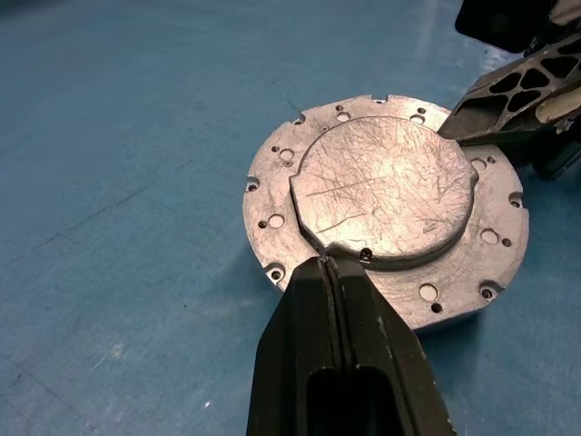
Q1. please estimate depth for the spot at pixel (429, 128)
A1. ~12 cm.

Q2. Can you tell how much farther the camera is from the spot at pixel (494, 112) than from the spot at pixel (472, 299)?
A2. ~3 cm.

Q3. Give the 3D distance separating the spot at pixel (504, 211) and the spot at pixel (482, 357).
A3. ~5 cm.

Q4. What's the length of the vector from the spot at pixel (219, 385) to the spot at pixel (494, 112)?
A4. ~14 cm.

